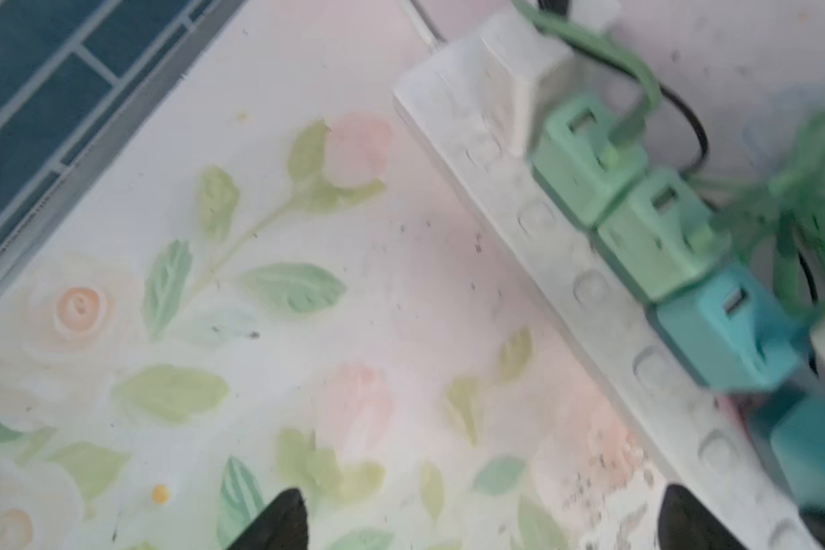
Operator: Hauling the white adapter at <533, 69> over to the white power strip at <692, 436>, which side of the white adapter at <533, 69> is the trailing side, left or right?
Robot: left
Operator: Which way, left or right, would the white adapter at <533, 69> travel in the picture if someone kicked it straight at the white power strip at <692, 436>?
Robot: right
Operator: If the picture loses rows of pixels from its bottom, does the white adapter at <533, 69> outlast the plug at <660, 244>?
Robot: yes
Operator: To drag the plug at <660, 244> away from the centre of the photo, which way should it be pulled, right or left?
Robot: right
